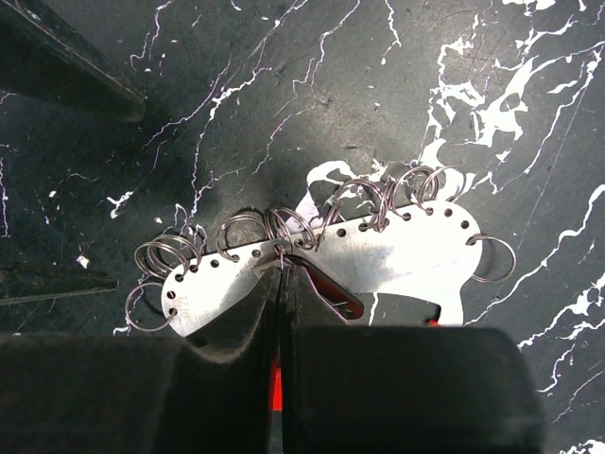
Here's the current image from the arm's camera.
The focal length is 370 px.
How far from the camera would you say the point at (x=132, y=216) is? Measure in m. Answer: Around 0.171 m.
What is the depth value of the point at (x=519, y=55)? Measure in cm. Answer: 15.6 cm, roughly.
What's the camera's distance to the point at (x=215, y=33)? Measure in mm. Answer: Roughly 156 mm.
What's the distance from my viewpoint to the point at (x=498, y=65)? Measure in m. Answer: It's about 0.157 m away.
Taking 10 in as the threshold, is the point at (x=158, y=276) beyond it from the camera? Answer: no
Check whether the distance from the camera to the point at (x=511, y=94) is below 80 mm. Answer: no
